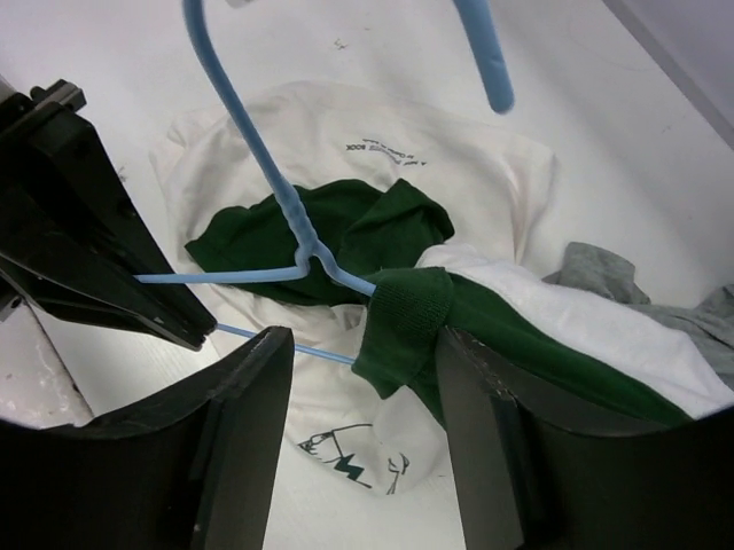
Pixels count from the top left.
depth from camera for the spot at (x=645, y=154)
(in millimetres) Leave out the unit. 488
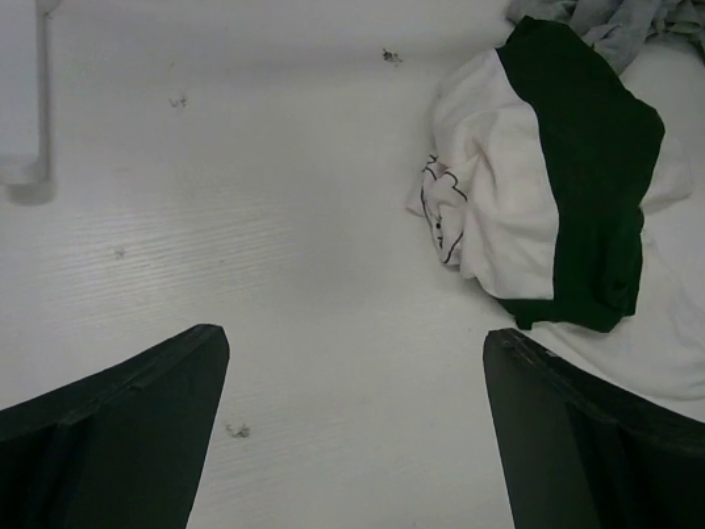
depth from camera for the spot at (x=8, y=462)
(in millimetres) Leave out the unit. 62
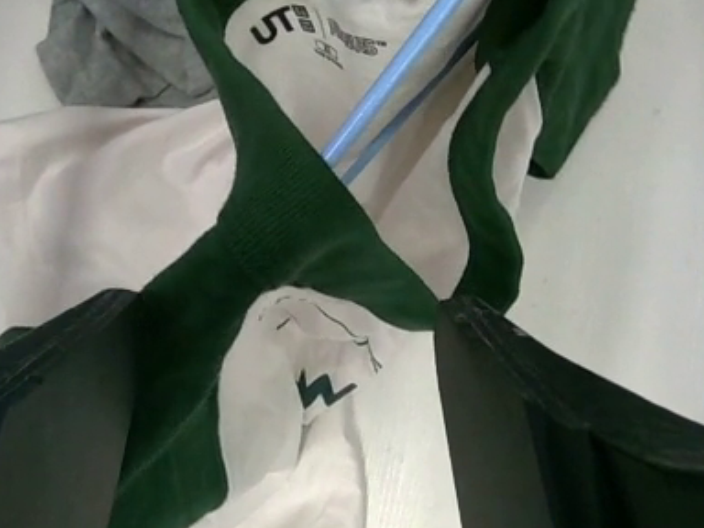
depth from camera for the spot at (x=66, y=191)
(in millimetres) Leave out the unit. 449
